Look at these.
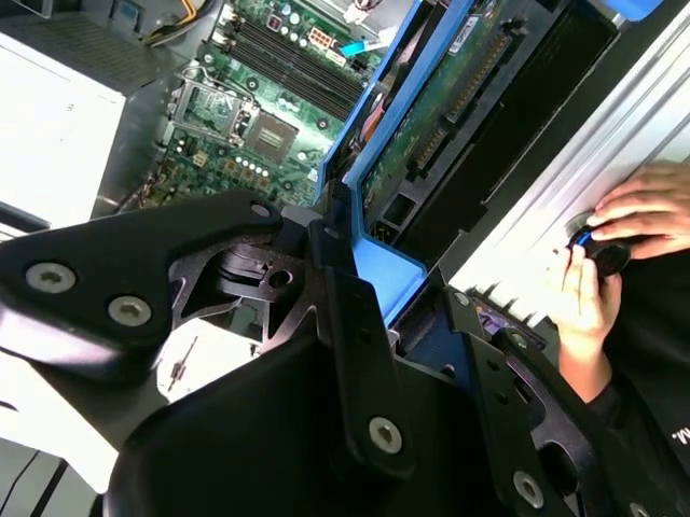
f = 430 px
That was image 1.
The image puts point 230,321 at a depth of 36 cm.
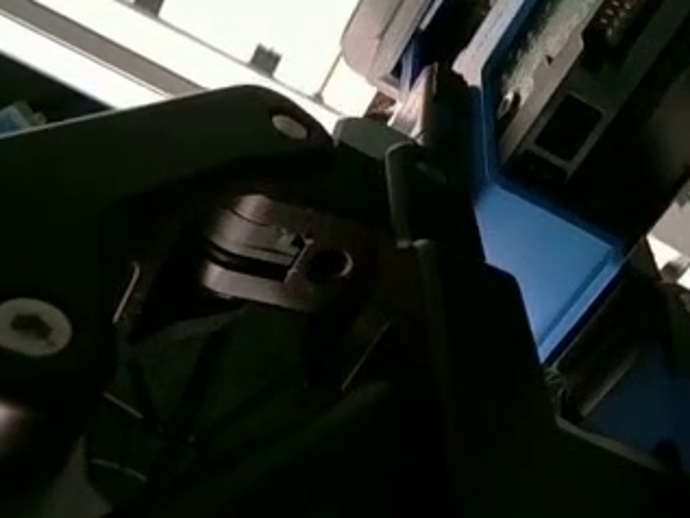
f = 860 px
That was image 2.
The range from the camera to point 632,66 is 11 cm.
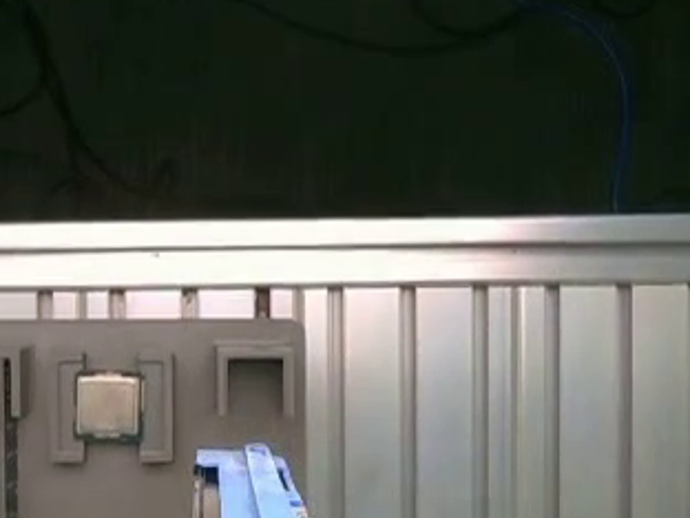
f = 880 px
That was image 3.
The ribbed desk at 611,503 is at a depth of 51 cm.
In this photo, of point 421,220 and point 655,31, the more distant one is point 655,31.
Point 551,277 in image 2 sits 12 cm from the camera.
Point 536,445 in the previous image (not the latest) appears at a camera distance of 8 cm.
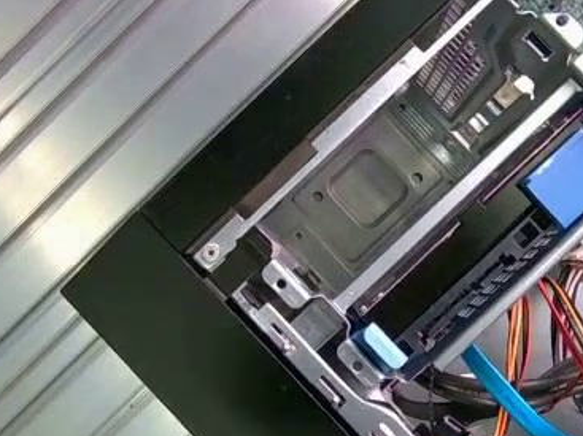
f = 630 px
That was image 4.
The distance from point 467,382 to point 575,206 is 11 cm.
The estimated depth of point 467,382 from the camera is 28 cm.
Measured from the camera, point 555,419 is 34 cm away.
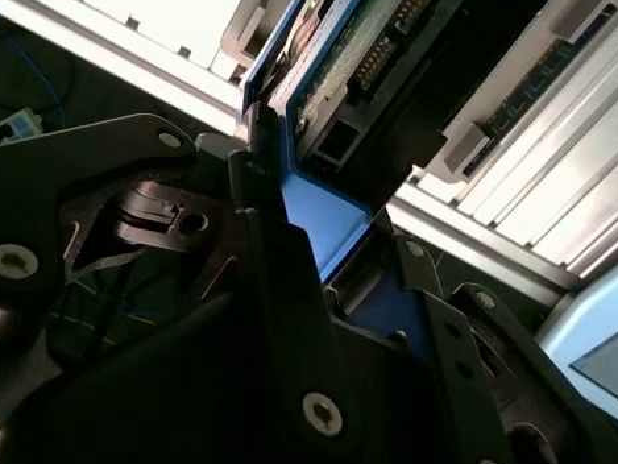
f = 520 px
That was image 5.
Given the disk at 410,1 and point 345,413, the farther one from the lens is the disk at 410,1.
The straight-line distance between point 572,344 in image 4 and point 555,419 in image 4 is 9 cm.
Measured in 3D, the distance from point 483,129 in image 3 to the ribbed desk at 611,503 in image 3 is 94 cm.
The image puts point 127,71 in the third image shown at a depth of 131 cm.
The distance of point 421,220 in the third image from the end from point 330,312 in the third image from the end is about 7 cm.
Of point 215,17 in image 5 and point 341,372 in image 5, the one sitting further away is point 215,17 in image 5.
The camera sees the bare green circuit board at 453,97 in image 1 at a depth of 12 cm.
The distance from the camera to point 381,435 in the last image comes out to 8 cm.
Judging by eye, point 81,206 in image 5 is 9 cm from the camera.
